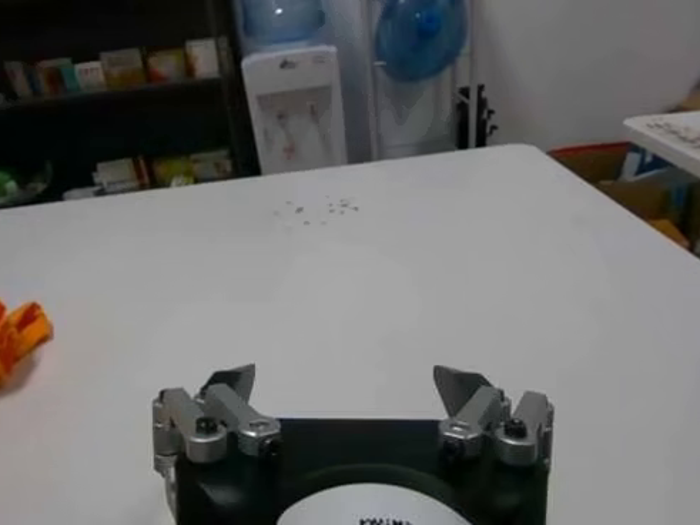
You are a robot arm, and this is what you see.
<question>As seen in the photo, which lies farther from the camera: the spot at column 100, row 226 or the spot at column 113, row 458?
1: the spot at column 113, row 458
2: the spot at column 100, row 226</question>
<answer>2: the spot at column 100, row 226</answer>
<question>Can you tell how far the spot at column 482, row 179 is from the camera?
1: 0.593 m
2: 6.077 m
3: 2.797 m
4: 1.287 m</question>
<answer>1: 0.593 m</answer>
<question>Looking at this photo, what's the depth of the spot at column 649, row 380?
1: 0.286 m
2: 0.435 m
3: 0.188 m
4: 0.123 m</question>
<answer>1: 0.286 m</answer>
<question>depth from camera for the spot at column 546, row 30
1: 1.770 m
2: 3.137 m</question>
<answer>1: 1.770 m</answer>
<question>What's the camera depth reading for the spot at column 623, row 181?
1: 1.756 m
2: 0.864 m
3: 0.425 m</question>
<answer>1: 1.756 m</answer>
